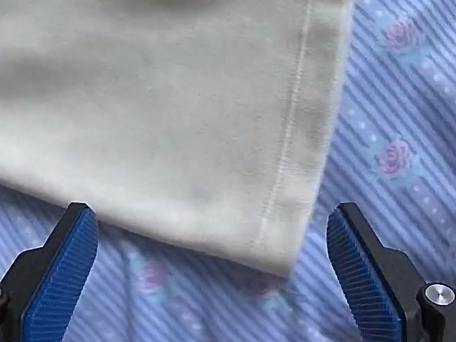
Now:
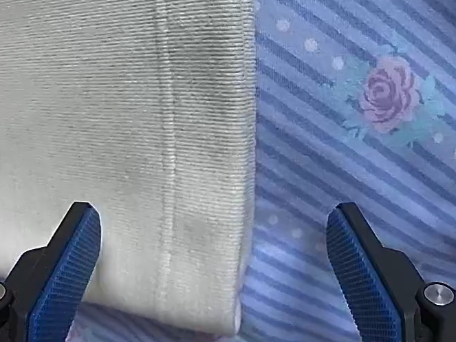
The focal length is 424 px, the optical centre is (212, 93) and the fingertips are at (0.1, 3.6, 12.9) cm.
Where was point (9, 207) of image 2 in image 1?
[152, 182]
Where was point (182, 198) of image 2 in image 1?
[283, 189]
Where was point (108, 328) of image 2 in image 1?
[187, 276]
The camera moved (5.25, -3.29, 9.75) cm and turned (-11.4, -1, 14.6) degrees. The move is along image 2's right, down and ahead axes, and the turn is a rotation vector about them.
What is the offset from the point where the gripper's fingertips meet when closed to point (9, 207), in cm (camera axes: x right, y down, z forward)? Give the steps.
In image 1: (152, 182)
Lens distortion: too large to triangulate
Estimated depth ≈ 13.8 cm
Right of the camera ≈ -7.4 cm
Down from the camera ≈ 4.2 cm
Offset = (right, down, depth) - fingertips = (-7.4, 4.2, 13.8) - (0.1, 3.6, 12.9) = (-7.5, 0.6, 0.9) cm
Between the fingers? no
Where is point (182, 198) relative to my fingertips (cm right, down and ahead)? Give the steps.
In image 1: (283, 189)
Lens distortion: small
With the camera's turn undone = (283, 189) rotated by (11.4, 1, -14.6) degrees = (300, 83)
Shift in x = 300 - 182 = 118 px
Pixels from centre = 300 - 212 = 88 px
Depth = (focal length · move right - pixels from centre · move ahead) / shift = (424 · 5.25 - 88 · 9.75) / 118 = (2226 - 858) / 118 = 1368 / 118 = 11.6 cm
Right of the camera = (x - centre x) · depth / focal length = (182 - 212) · 11.6 / 424 = -0.8 cm
Down from the camera = (y - centre y) · depth / focal length = (198 - 93) · 11.6 / 424 = 2.9 cm
Offset = (right, down, depth) - fingertips = (-0.8, 2.9, 11.6) - (0.1, 3.6, 12.9) = (-0.9, -0.7, -1.3) cm
Between the fingers? maybe
